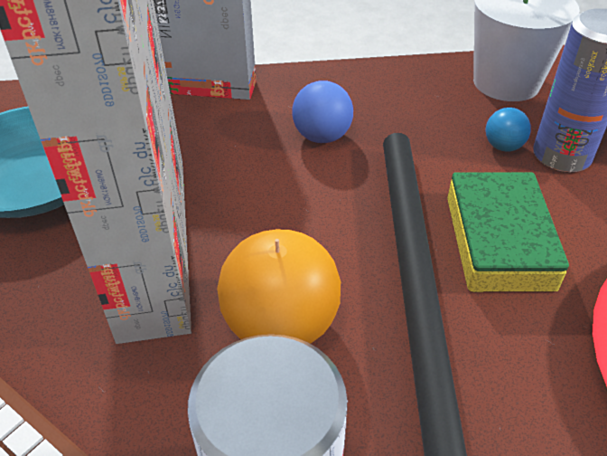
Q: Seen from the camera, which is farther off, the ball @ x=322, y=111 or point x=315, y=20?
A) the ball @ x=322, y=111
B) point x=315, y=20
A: B
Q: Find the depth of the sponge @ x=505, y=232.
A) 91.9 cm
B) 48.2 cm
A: B
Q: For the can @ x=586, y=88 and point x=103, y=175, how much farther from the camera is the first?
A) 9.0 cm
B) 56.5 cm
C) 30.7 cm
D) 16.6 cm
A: D
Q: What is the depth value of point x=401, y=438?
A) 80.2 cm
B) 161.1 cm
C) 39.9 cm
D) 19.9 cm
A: C
